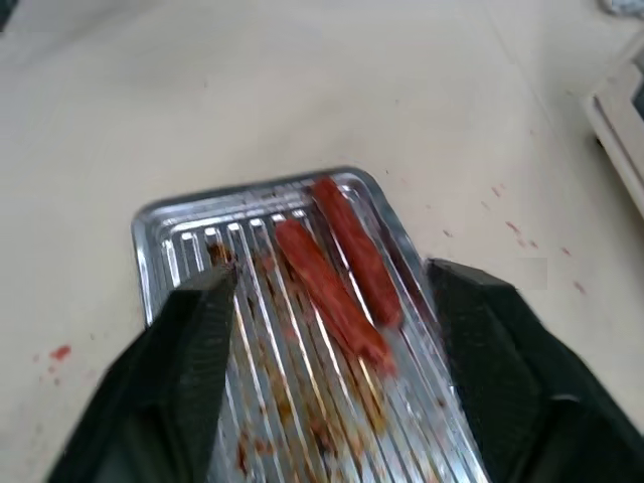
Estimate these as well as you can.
What's the grasp width for the sausages? A rough figure will do. Answer: 16 mm
How long is the sausages at its longest point? A rough figure will do. Answer: 87 mm
Quick one: depth of the sausages? A rough figure will do. Answer: 185 mm
